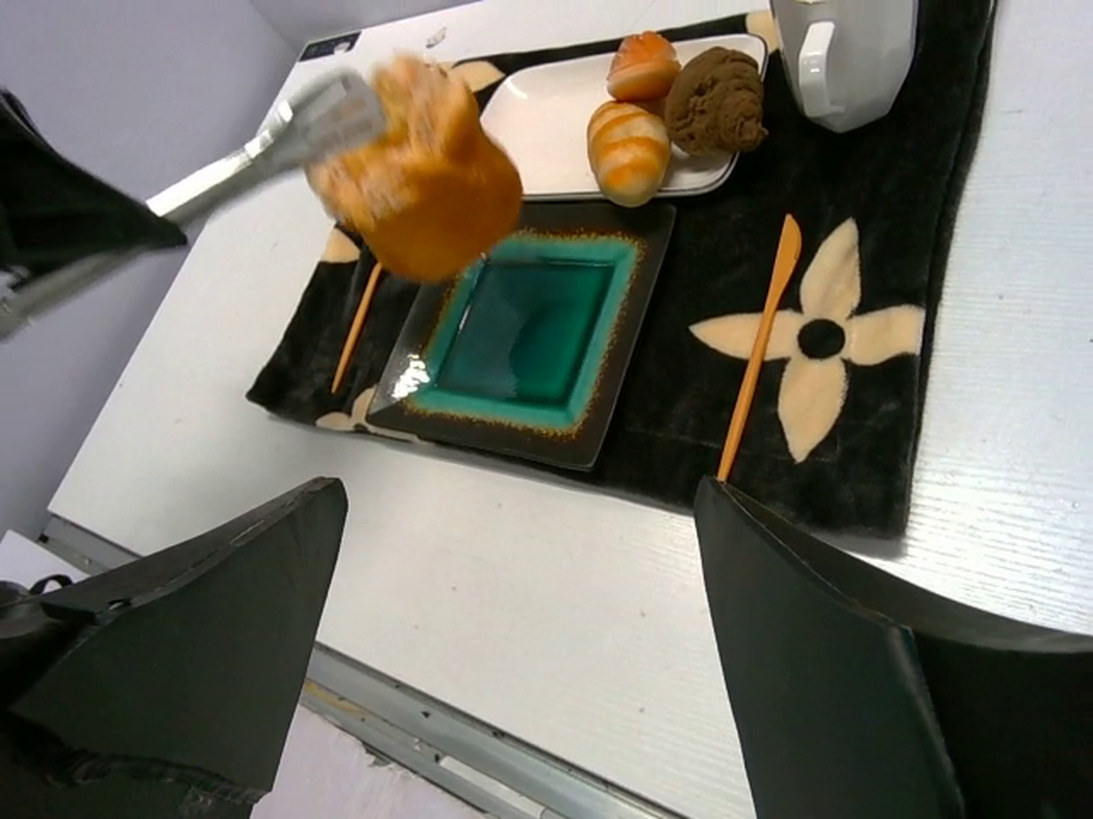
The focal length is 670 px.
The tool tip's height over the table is 0.269 metres.
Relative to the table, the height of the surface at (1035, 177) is 0.000 metres.
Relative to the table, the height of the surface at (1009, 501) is 0.000 metres.
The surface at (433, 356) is 0.020 metres above the table.
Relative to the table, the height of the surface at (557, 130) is 0.026 metres.
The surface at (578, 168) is 0.026 metres above the table.
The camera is 0.394 metres above the table.
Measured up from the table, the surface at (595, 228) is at 0.024 metres.
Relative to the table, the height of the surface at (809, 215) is 0.019 metres.
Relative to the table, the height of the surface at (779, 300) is 0.017 metres.
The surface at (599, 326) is 0.018 metres above the table.
